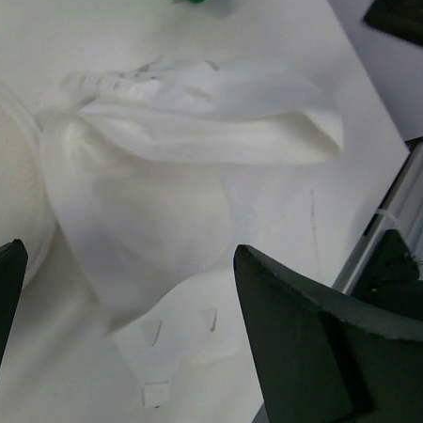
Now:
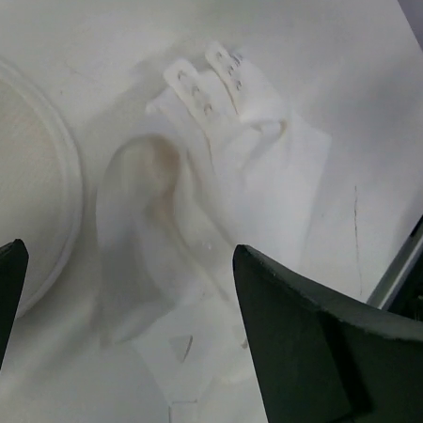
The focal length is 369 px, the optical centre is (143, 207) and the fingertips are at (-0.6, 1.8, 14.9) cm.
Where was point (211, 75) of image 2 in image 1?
[181, 83]
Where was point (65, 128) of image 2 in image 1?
[41, 134]
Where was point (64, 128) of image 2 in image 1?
[40, 134]
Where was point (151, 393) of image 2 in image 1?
[124, 375]
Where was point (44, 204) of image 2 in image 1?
[22, 203]
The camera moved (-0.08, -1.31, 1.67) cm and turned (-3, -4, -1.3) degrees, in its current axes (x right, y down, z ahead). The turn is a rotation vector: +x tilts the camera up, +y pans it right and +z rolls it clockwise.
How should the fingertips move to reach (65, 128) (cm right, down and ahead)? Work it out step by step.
Same point in image 1: (41, 134)
Lens distortion: small
Corrected for the turn = (41, 134) rotated by (3, 4, 1.3) degrees = (69, 113)
Shift in y = 113 − 128 = -15 px
Pixels from centre = 113 − 207 = -94 px
Depth = (focal length × move down − pixels from centre × move ahead) ÷ shift = (369 × (-1.31) − (-94) × 1.67) ÷ (-15) = (-483.39 − (-156.98)) ÷ (-15) = -326.41 ÷ (-15) = 21.8 cm
Right of the camera = (x − centre x) × depth ÷ focal length = (65 − 143) × 21.8 ÷ 369 = -4.6 cm
Down from the camera = (y − centre y) × depth ÷ focal length = (128 − 207) × 21.8 ÷ 369 = -4.7 cm
Offset = (right, down, depth) − fingertips = (-4.6, -4.7, 21.8) − (-0.6, 1.8, 14.9) = (-4.0, -6.5, 6.9) cm
Would the fingertips close on that exact spot? no
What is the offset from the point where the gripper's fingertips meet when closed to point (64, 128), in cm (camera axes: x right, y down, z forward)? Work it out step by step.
Same point in image 1: (40, 134)
Lens distortion: small
Corrected for the turn = (40, 134) rotated by (3, 4, 1.3) degrees = (68, 113)
Shift in y = 113 − 128 = -15 px
Pixels from centre = 113 − 207 = -94 px
Depth = (focal length × move down − pixels from centre × move ahead) ÷ shift = (369 × (-1.31) − (-94) × 1.67) ÷ (-15) = (-483.39 − (-156.98)) ÷ (-15) = -326.41 ÷ (-15) = 21.8 cm
Right of the camera = (x − centre x) × depth ÷ focal length = (64 − 143) × 21.8 ÷ 369 = -4.7 cm
Down from the camera = (y − centre y) × depth ÷ focal length = (128 − 207) × 21.8 ÷ 369 = -4.7 cm
Offset = (right, down, depth) − fingertips = (-4.7, -4.7, 21.8) − (-0.6, 1.8, 14.9) = (-4.1, -6.5, 6.9) cm
Would the fingertips close on that exact spot? no
